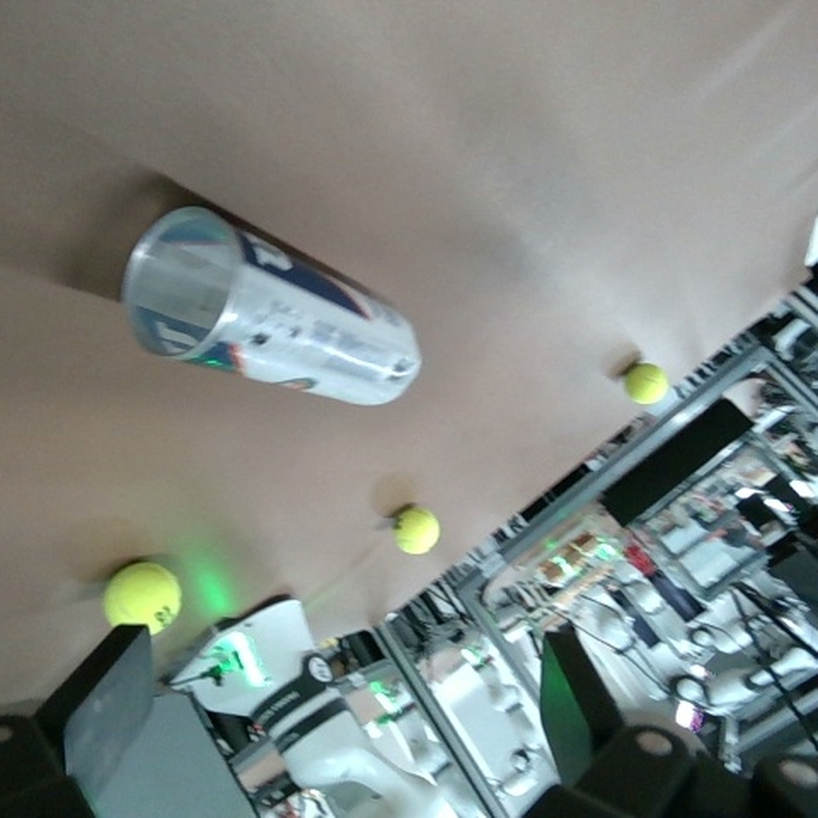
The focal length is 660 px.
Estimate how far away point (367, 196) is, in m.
0.411
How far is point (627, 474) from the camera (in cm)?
205.1
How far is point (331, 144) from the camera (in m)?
0.360
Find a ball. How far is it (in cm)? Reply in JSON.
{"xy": [142, 595], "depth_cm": 58.1}
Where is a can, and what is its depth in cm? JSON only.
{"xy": [234, 307], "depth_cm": 31.6}
